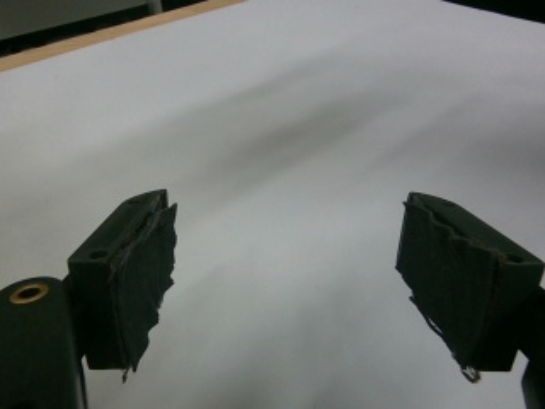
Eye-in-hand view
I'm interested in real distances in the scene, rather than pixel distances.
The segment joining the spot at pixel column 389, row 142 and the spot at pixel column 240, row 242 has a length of 15.0 cm.
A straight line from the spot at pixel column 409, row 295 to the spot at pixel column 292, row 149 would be 13.7 cm long.
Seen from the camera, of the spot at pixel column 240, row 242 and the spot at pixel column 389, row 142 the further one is the spot at pixel column 389, row 142.
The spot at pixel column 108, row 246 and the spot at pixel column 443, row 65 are 40.9 cm apart.
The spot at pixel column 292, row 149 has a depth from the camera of 28.2 cm.
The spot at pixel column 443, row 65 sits 39.0 cm from the camera.
